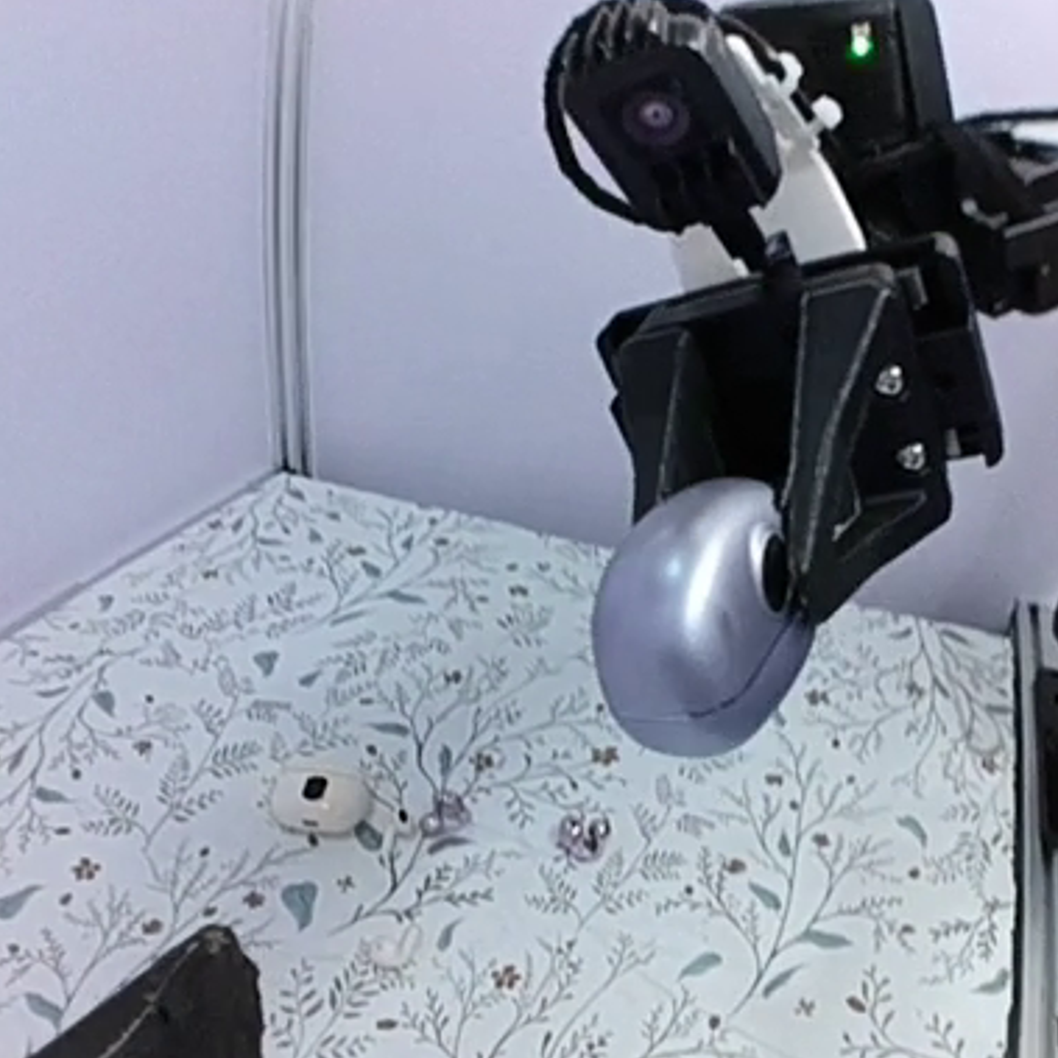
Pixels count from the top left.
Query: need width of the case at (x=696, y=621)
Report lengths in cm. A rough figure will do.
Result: 3 cm
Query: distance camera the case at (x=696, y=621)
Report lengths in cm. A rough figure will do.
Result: 16 cm
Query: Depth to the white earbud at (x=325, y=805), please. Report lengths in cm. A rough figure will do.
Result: 47 cm
